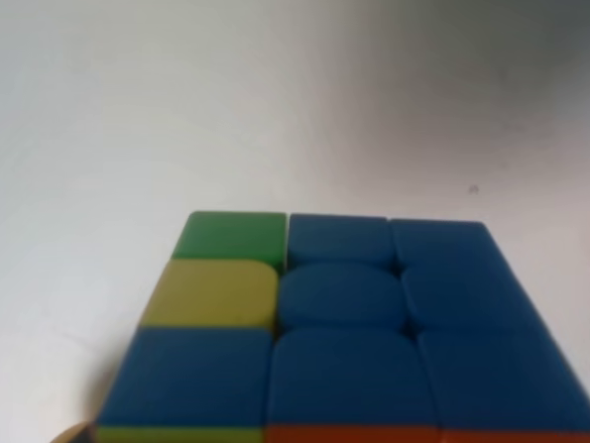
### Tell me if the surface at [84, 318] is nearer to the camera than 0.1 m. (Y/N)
N

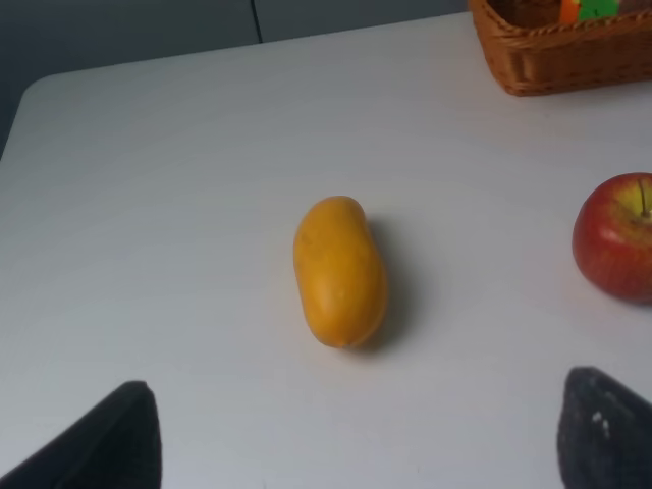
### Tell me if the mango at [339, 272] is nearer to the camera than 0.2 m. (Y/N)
N

